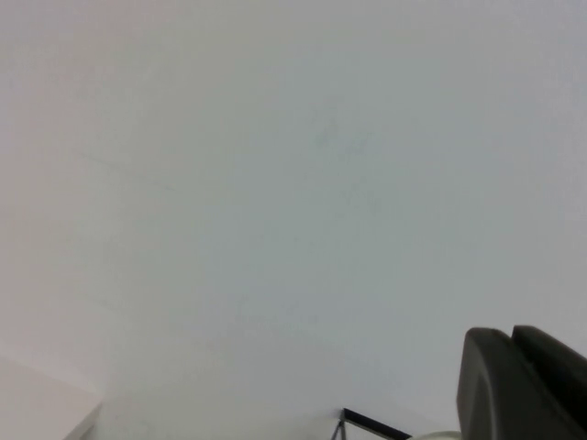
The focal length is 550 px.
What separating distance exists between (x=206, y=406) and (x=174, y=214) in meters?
0.256

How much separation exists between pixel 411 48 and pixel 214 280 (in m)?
0.332

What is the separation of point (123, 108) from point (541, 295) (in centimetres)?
48.7

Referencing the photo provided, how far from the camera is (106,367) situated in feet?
2.317

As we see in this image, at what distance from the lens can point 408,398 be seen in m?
0.657

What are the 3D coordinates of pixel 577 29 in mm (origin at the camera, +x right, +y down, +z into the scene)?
(258, -178, 500)

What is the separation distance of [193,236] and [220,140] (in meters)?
0.117

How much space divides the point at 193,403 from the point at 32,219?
11.75 inches

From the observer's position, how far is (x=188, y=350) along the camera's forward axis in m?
0.683

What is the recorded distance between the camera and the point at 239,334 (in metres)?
0.664

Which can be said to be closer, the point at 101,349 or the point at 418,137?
the point at 418,137

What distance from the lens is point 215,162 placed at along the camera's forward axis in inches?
23.56

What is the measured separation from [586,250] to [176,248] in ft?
1.442

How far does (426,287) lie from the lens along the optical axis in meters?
0.608

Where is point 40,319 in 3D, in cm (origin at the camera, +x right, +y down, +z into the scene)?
(-31.2, 11.4, 69.8)

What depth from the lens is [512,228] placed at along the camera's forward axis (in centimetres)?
57.4

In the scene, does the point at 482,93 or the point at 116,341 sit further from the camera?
the point at 116,341

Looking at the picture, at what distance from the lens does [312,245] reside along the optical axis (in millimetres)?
613

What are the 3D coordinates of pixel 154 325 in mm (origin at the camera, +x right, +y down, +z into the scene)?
(-166, 120, 678)

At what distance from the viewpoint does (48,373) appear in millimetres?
730
